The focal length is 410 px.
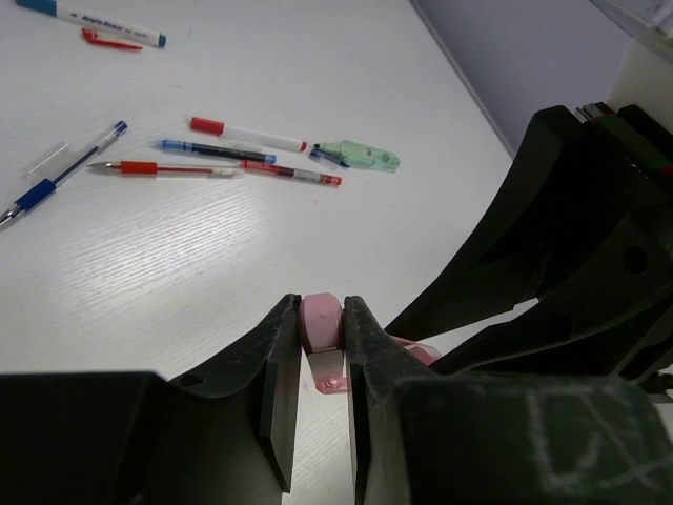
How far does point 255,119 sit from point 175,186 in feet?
0.41

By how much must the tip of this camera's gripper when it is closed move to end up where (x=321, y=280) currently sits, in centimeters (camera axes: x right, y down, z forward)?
(-1.3, 0.6, 26.4)

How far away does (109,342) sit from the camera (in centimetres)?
30.5

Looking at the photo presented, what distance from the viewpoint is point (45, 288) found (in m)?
0.30

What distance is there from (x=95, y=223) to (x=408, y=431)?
1.186ft

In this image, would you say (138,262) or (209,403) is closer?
(209,403)

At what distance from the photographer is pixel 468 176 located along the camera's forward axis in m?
0.59

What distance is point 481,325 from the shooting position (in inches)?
19.57

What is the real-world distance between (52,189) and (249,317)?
185 millimetres

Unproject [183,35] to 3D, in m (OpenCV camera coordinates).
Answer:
(-0.166, -0.237, 0.433)

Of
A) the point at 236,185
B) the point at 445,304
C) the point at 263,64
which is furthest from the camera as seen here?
the point at 263,64

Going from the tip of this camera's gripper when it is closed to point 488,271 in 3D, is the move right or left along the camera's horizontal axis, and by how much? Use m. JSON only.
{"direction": "right", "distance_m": 0.069}

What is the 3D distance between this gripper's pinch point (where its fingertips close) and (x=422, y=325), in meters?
0.07

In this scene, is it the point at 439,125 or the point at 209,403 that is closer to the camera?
the point at 209,403

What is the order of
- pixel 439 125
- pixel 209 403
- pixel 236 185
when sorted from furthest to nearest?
pixel 439 125 > pixel 236 185 > pixel 209 403

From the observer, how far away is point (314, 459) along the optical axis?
344 mm

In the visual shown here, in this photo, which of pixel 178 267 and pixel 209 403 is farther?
pixel 178 267

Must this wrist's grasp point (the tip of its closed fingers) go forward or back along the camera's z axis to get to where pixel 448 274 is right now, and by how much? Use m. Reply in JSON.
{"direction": "forward", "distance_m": 0.026}

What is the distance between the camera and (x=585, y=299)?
122 millimetres

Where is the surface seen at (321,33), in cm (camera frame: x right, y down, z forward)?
(-2.4, -29.8, 54.1)

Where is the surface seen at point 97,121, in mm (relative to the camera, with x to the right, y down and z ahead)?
(-212, -120, 357)

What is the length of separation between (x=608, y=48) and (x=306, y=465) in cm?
65.4

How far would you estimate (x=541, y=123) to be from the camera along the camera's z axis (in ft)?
0.45

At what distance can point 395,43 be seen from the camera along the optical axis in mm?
616

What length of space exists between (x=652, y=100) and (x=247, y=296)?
0.32 m

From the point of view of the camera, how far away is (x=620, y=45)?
1.826ft
